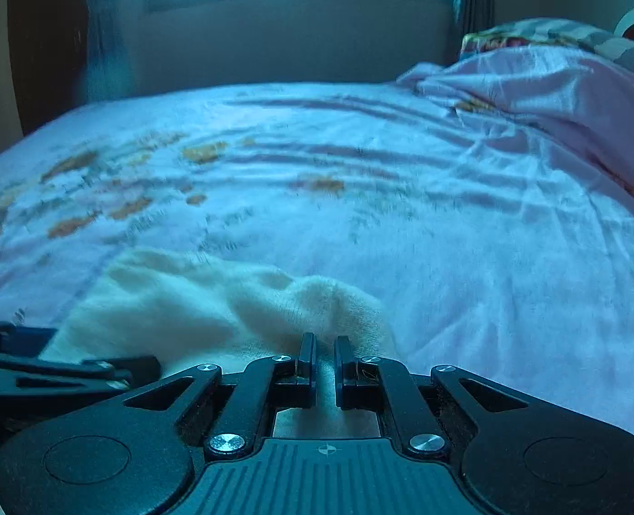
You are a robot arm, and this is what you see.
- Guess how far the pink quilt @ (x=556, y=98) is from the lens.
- 0.400 m.
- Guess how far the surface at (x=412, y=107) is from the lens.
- 0.624 m.
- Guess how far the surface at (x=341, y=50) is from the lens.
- 1.406 m.
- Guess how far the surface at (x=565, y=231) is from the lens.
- 0.266 m.
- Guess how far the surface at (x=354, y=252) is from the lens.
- 0.243 m.
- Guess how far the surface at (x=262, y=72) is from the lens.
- 1.479 m.
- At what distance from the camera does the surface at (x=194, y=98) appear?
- 0.806 m.
